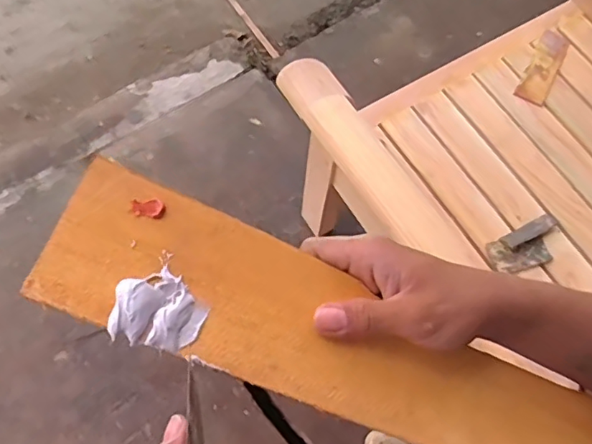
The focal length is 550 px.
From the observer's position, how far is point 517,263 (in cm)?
100.4

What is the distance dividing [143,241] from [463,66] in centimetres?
106.9

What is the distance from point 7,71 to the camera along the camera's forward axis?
5.985ft

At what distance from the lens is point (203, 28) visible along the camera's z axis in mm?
1910

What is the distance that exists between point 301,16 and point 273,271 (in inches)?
70.82

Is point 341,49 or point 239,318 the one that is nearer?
point 239,318

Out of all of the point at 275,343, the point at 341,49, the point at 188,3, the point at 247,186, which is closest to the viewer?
the point at 275,343

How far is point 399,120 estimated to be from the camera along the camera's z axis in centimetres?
111.2

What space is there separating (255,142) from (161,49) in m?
0.578

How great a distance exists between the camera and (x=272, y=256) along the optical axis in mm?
307

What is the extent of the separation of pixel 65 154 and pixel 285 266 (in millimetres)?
1396

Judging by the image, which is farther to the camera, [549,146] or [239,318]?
[549,146]

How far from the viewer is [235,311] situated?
291 millimetres

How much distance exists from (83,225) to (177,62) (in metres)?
1.534

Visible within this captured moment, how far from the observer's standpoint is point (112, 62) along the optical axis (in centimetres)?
184.7

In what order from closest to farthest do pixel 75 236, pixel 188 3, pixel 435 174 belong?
pixel 75 236 < pixel 435 174 < pixel 188 3

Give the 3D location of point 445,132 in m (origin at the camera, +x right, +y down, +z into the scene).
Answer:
(0.309, -0.184, 1.119)

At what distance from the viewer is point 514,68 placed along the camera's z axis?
1189 millimetres

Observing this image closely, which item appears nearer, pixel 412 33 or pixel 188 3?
pixel 412 33

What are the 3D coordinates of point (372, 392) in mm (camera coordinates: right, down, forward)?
(43, 96, 308)

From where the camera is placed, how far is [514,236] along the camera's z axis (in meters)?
1.025

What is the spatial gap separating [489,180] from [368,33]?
2.779ft

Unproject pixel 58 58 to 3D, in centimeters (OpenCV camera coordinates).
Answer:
(-80.2, -55.2, 184.9)
